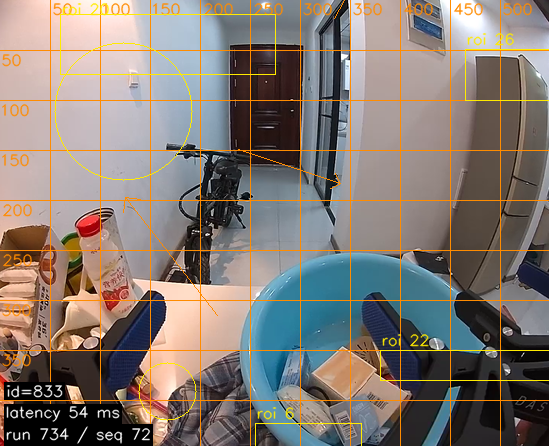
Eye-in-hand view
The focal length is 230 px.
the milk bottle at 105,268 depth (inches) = 10.7
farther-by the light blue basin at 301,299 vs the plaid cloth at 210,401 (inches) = 3.4
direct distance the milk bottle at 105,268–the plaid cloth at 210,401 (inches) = 9.2
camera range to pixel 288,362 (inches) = 9.7
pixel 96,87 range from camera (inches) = 24.2
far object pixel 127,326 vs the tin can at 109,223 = tin can at 109,223
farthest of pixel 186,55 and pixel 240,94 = pixel 240,94
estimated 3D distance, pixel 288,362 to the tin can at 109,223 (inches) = 13.6
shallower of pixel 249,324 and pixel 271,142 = pixel 249,324
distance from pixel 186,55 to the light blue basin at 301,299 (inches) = 79.4
